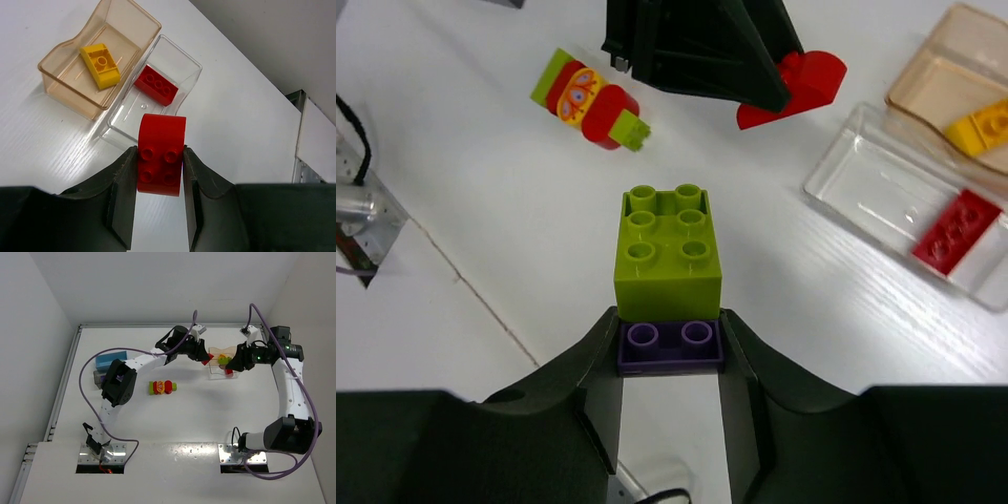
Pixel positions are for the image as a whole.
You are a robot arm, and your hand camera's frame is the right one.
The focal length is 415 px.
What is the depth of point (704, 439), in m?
0.40
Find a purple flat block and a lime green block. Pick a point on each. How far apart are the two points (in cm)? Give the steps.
Purple flat block: at (670, 347), depth ~ 12.7 cm
Lime green block: at (668, 252), depth ~ 12.8 cm
Difference across the image ~ 2.9 cm
Depth difference = 12.8 - 12.7 = 0.1 cm
Straight-line distance = sqrt(difference across the image**2 + depth difference**2) = sqrt(2.9**2 + 0.1**2) = 2.9 cm
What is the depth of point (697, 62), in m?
0.22
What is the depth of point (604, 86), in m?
0.43
